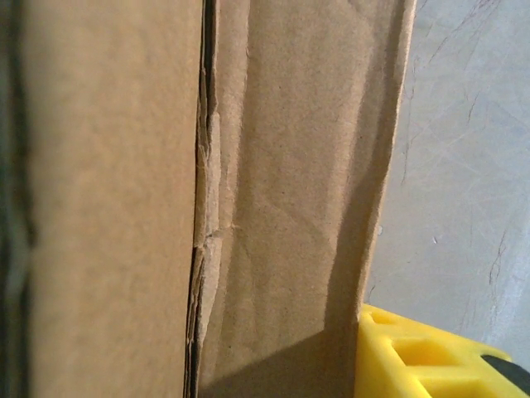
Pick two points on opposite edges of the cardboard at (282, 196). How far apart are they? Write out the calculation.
Actual size ≈ 4.2 cm
Endpoints: (204, 193), (380, 201)
Size in the image = sqrt((380 - 204)^2 + (201 - 193)^2) = 176 px
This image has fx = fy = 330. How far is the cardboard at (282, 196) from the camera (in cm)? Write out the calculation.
Distance from the camera = focal length * actual size / size in the image = 330 * 4.2 / 176 = 7.9 cm
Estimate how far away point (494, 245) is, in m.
0.191
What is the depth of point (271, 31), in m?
0.074
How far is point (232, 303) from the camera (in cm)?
8.1
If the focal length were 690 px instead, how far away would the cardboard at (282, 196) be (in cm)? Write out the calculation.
Distance from the camera = focal length * actual size / size in the image = 690 * 4.2 / 176 = 16.5 cm
